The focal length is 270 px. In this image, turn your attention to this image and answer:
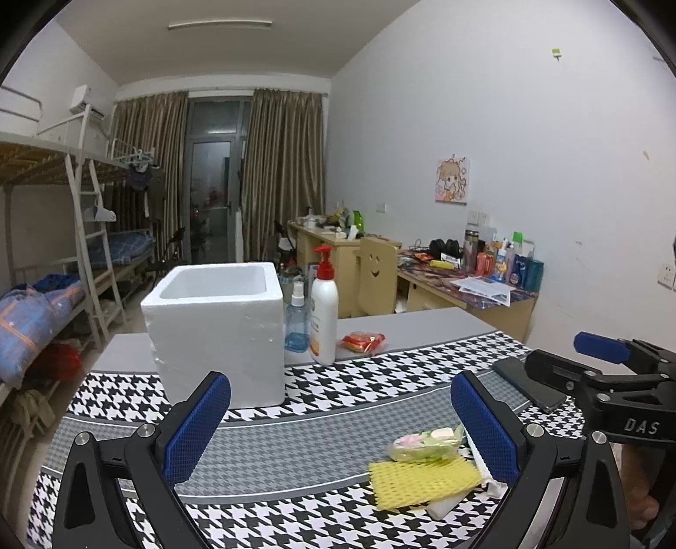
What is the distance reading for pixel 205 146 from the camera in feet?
10.686

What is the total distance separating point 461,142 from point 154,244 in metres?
3.711

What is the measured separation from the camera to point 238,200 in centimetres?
362.7

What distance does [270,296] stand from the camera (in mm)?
295

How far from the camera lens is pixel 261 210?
3618 millimetres

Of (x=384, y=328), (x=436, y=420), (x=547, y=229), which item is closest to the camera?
(x=436, y=420)

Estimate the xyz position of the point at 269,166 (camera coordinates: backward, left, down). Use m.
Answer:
(-3.522, 0.967, -1.556)

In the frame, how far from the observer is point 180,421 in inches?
2.64

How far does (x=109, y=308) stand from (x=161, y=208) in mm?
1882

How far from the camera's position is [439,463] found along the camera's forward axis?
22.8cm

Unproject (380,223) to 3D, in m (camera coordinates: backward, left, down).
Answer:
(-2.459, -0.397, -0.478)

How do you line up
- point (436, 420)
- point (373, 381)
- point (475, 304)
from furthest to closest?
point (475, 304) > point (373, 381) > point (436, 420)

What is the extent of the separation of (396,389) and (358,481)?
0.601ft

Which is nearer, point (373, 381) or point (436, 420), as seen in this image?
point (436, 420)

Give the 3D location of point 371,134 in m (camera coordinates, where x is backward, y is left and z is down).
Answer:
(-2.502, -0.341, -1.456)

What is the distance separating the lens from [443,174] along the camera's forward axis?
1.620m

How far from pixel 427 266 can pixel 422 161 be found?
0.989 m

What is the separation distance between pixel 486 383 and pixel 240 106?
431.3cm

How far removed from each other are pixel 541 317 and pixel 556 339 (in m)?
0.138

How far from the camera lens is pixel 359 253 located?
156.5 centimetres

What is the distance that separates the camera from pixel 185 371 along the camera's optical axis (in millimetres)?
277

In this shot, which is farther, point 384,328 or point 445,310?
point 445,310

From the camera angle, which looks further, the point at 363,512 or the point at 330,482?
the point at 330,482
